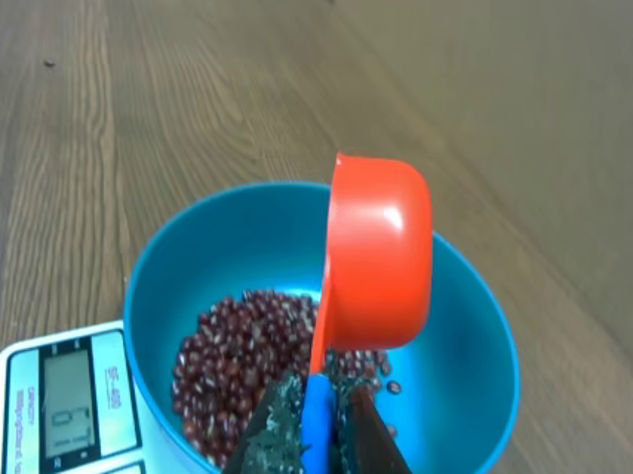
In the depth comparison of point x=122, y=9 and point x=304, y=160, the closer one is point x=304, y=160.
In the depth comparison of point x=266, y=91 and point x=328, y=468, the closer one is point x=328, y=468.
In the depth comparison of point x=107, y=217 and point x=460, y=191, the closer one is point x=107, y=217.
From the viewpoint of this photo, point x=344, y=125 is 21.3 inches away.
